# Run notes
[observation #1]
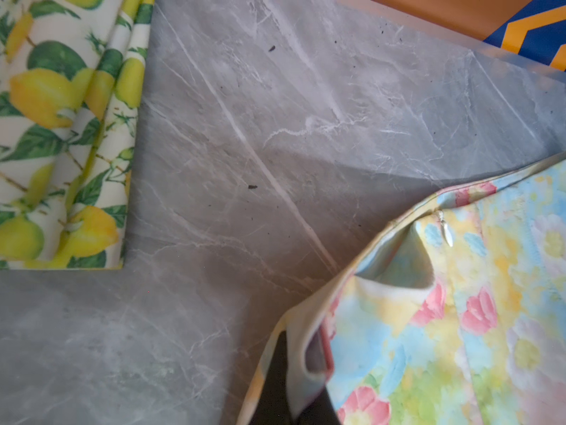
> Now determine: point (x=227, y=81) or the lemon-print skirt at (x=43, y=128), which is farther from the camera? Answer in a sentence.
In terms of distance to the camera, between point (x=227, y=81) and the lemon-print skirt at (x=43, y=128) the larger belongs to point (x=227, y=81).
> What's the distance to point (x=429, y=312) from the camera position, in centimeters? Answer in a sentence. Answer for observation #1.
The range from the camera to point (x=429, y=312) is 16.9 cm.
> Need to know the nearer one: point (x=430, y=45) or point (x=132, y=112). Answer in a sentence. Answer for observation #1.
Of point (x=430, y=45) and point (x=132, y=112), the camera is closer to point (x=132, y=112).
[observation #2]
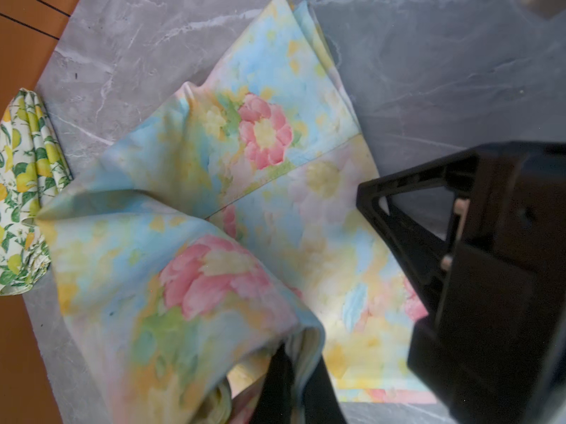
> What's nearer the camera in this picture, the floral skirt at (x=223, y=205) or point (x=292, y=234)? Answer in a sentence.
For the floral skirt at (x=223, y=205) versus point (x=292, y=234), closer to the camera is point (x=292, y=234).
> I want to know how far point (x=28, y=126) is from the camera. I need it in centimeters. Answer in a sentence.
In this image, the depth of point (x=28, y=126) is roughly 30.6 cm.
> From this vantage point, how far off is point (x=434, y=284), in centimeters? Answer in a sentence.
Point (x=434, y=284) is at a depth of 8.9 cm.
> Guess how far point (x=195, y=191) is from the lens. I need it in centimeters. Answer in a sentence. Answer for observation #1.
The camera is separated from point (x=195, y=191) by 14.5 cm.
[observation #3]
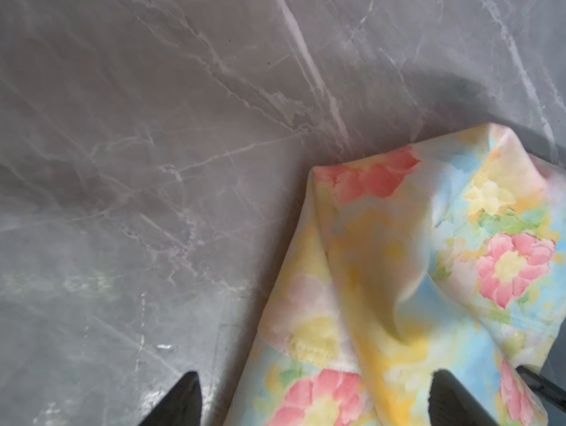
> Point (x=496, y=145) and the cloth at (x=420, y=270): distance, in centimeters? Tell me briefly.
Straight-line distance, point (x=496, y=145) to the cloth at (x=420, y=270): 8.0 cm.
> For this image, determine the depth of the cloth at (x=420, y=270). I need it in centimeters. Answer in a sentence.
The camera sees the cloth at (x=420, y=270) at a depth of 11.8 cm.
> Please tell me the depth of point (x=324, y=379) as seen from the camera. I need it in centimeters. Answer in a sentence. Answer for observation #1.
As far as I can tell, point (x=324, y=379) is 6.8 cm from the camera.
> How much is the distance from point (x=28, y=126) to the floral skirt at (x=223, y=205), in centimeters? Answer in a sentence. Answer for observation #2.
The direct distance between point (x=28, y=126) and the floral skirt at (x=223, y=205) works out to 30.0 cm.
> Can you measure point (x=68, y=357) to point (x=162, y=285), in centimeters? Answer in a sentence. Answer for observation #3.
distance from point (x=68, y=357) to point (x=162, y=285) is roughly 4.2 cm
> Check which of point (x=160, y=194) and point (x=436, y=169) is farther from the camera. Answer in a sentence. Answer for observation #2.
When point (x=160, y=194) and point (x=436, y=169) are compared by camera distance, the farther is point (x=160, y=194).
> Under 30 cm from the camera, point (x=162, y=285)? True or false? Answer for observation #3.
True.
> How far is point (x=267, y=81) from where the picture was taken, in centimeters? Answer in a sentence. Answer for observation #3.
Point (x=267, y=81) appears at a camera distance of 14.2 cm.
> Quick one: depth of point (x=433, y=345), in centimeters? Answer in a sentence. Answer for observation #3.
Along the camera's viewing axis, point (x=433, y=345) is 11.8 cm out.
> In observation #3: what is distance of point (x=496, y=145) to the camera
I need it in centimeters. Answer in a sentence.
In camera coordinates, point (x=496, y=145) has a depth of 14.9 cm.
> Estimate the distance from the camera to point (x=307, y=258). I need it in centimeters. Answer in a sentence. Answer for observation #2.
Along the camera's viewing axis, point (x=307, y=258) is 16.1 cm out.
